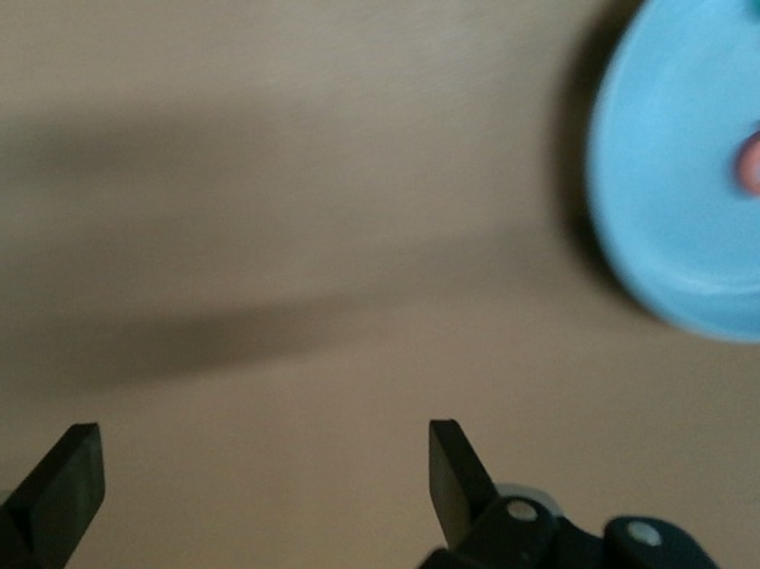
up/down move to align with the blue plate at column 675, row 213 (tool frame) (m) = 0.054 up
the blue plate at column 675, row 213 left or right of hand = right
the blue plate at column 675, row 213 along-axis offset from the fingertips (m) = 0.107
